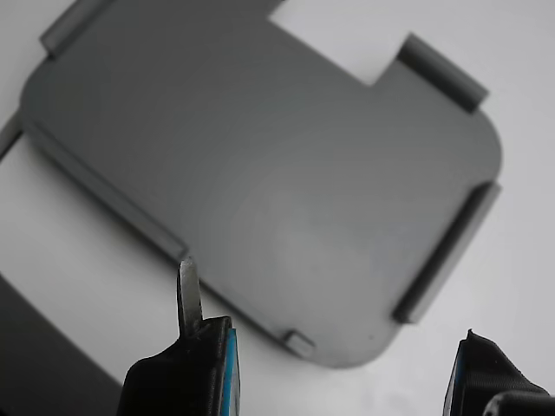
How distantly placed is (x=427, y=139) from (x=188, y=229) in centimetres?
13.4

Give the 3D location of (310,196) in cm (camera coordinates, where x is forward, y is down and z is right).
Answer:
(30.1, -1.3, 1.2)

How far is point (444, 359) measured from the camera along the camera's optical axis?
1.130 feet

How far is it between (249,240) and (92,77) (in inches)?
5.04

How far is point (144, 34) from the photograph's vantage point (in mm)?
316

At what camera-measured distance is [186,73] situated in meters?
0.312

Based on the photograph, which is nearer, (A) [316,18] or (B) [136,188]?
(B) [136,188]

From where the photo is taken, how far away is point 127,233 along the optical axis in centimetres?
34.2

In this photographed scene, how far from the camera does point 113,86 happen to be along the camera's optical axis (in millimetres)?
308

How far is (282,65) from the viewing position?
0.317 metres

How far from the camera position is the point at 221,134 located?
306 millimetres

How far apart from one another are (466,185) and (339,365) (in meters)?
0.116

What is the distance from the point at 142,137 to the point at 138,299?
9.6cm

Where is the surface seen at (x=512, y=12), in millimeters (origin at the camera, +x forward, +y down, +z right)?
(399, -161, 172)

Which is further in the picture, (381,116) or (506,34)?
(506,34)

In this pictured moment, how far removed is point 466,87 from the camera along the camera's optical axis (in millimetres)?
307

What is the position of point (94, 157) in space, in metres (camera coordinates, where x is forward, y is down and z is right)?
(0.299, -0.034, -0.101)

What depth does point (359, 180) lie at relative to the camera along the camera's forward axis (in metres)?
0.305

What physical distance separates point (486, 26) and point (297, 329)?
0.265 m

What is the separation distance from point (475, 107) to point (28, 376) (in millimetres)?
307
